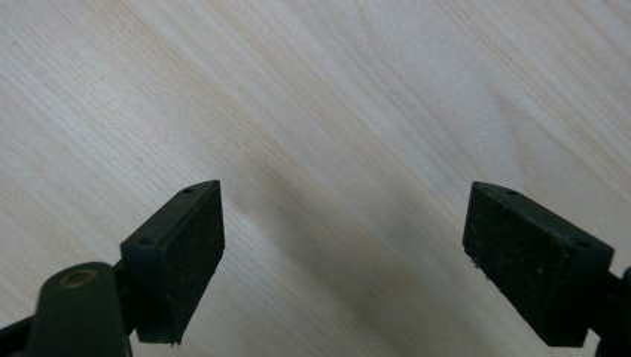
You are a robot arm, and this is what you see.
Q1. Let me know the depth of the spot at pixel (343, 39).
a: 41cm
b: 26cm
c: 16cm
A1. c

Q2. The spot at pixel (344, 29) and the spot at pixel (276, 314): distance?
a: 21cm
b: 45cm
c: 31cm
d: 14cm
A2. d

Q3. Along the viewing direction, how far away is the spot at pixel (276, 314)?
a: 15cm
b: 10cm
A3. a

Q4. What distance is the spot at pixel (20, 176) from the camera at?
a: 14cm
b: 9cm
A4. a

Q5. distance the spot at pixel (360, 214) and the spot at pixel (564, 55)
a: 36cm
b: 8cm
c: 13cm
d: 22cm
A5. c

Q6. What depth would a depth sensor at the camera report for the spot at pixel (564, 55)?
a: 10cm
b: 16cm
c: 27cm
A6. b

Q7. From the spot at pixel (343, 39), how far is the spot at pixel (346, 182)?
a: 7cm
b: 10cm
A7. a

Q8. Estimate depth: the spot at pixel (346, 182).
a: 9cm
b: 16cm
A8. b

